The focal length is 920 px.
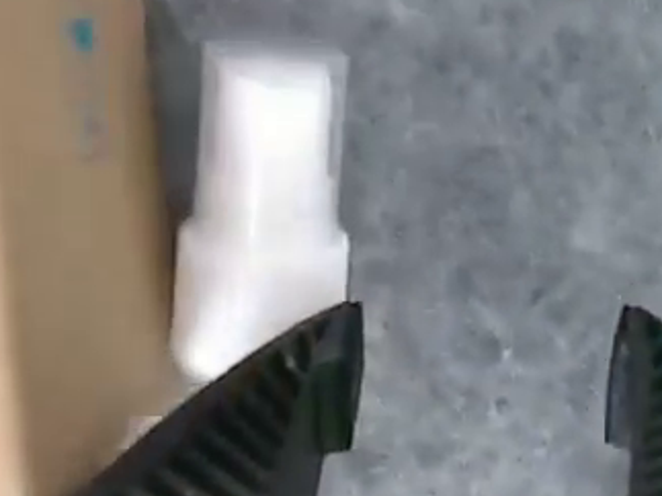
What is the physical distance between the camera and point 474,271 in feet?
0.482

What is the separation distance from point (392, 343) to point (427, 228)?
20 mm

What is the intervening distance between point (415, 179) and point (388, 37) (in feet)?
0.074

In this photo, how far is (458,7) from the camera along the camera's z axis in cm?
14.0

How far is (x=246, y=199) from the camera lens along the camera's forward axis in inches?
5.30

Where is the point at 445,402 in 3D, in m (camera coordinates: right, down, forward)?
(0.019, 0.025, 0.151)

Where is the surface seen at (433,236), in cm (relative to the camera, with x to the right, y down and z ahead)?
(1.6, -0.2, 14.7)

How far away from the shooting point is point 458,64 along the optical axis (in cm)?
14.2

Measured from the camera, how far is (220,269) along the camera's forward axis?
0.138 metres

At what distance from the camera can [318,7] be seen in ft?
0.469

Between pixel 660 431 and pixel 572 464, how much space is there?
48 millimetres

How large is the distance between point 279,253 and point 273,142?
0.054ft

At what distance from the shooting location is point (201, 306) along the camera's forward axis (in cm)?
14.2

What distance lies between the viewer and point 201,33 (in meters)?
0.147

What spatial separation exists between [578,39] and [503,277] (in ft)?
0.129

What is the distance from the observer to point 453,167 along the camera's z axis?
145mm

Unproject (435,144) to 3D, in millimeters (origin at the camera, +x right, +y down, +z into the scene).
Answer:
(16, -16, 145)
